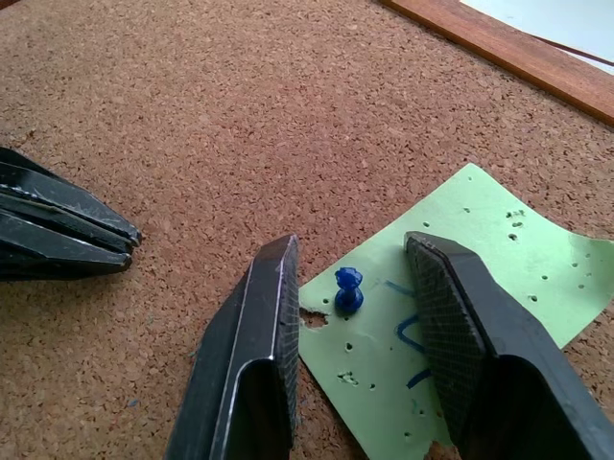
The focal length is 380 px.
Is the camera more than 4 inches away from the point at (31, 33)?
yes
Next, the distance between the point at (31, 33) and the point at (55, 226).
Best guess: 5.2 inches.
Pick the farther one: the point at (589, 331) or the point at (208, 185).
It would be the point at (208, 185).
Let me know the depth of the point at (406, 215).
Its depth is about 4.4 inches.
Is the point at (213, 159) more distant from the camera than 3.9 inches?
yes
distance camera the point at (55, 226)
The point at (55, 226) sits about 3.9 inches away.
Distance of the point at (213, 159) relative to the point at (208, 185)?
My estimate is 0.4 inches.
